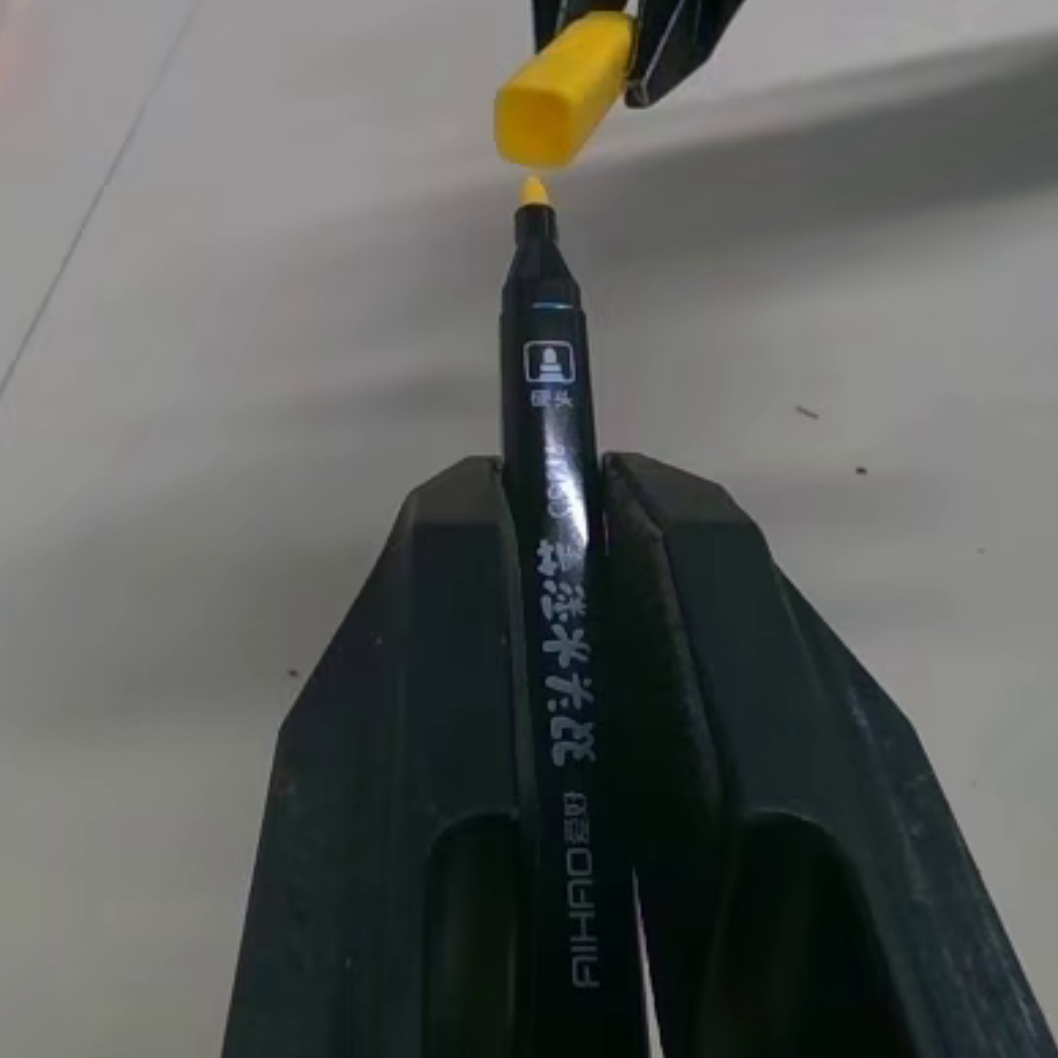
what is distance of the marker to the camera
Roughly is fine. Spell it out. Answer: nine centimetres
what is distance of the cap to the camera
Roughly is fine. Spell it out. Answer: twelve centimetres
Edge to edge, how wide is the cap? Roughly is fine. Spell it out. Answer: one centimetre
